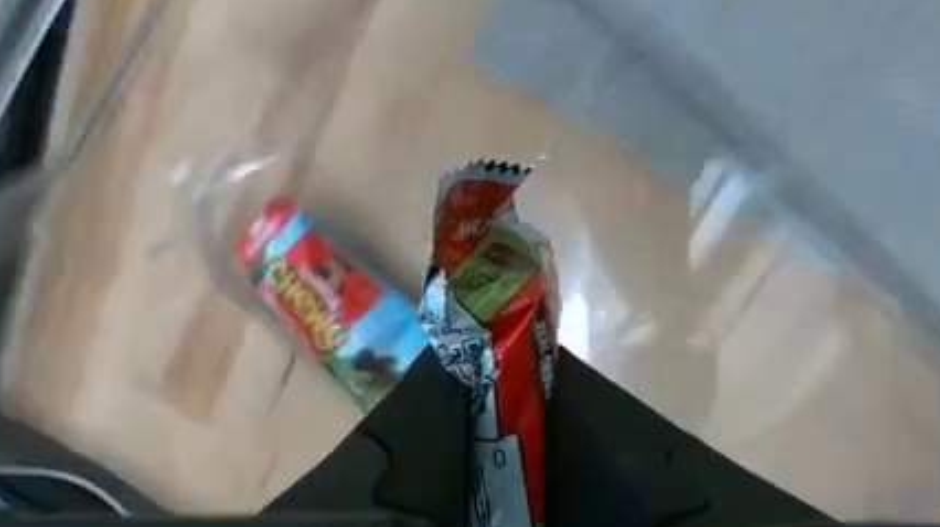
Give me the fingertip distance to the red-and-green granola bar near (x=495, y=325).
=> 1.2 inches, roughly.
